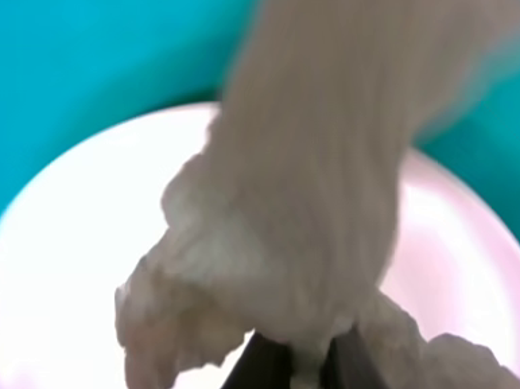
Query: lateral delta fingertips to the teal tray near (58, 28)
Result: Left 77 mm
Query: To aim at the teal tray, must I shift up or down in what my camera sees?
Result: Up
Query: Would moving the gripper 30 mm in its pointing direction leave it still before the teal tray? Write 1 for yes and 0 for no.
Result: 1
